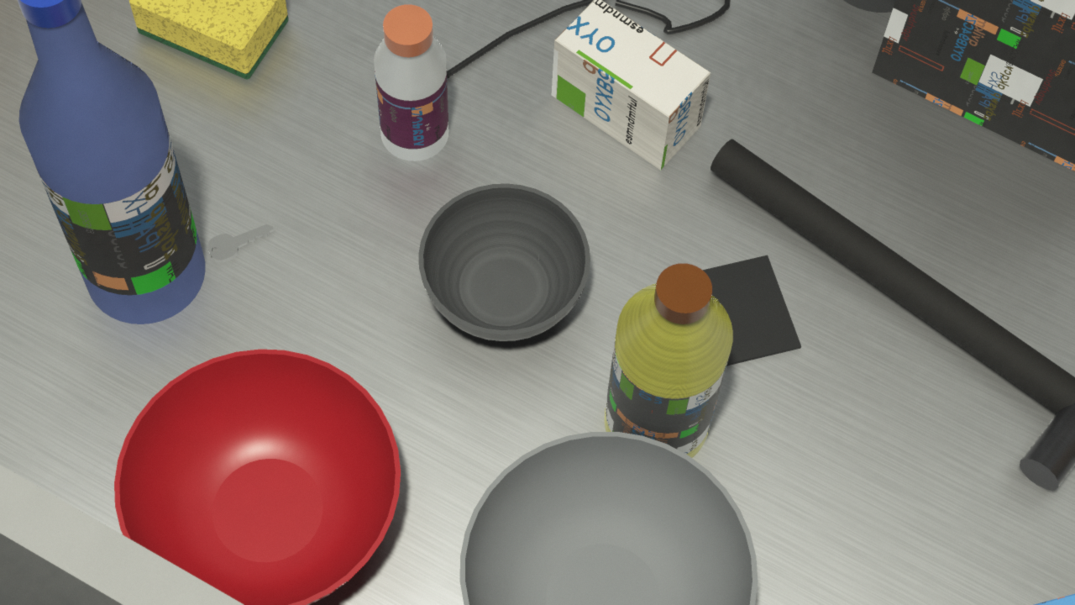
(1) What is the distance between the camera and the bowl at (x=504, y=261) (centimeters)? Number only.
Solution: 117.2
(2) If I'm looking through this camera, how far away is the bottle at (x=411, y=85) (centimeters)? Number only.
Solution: 113.2
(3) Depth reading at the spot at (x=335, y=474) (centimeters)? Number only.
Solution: 110.0
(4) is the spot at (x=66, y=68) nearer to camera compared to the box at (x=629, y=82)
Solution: Yes.
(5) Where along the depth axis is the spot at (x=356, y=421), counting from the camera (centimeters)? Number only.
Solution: 108.8
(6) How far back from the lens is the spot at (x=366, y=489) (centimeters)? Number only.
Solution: 108.2
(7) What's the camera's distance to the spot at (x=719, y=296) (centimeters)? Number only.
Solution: 116.6
